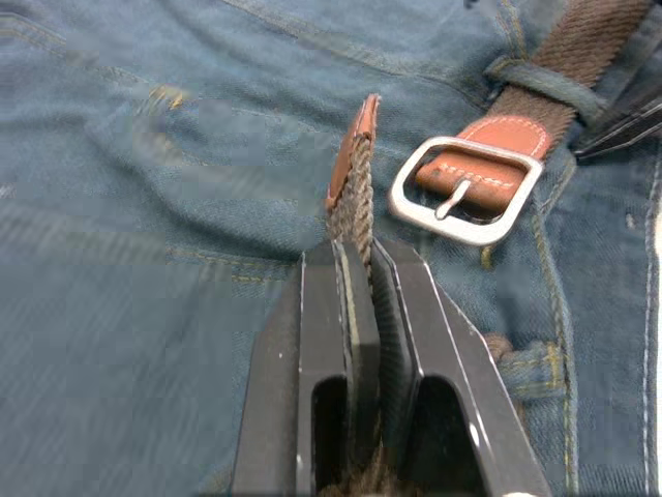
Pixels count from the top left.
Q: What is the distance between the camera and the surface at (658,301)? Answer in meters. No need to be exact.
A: 0.13 meters, roughly.
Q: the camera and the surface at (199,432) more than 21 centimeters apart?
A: No
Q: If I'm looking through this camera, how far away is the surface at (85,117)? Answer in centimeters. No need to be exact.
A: The surface at (85,117) sits about 19 centimeters away.
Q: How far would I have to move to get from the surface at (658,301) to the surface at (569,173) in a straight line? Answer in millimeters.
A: ~53 millimeters
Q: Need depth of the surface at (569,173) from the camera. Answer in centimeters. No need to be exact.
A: It's roughly 15 centimeters from the lens.
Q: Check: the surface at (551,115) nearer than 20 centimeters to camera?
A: Yes
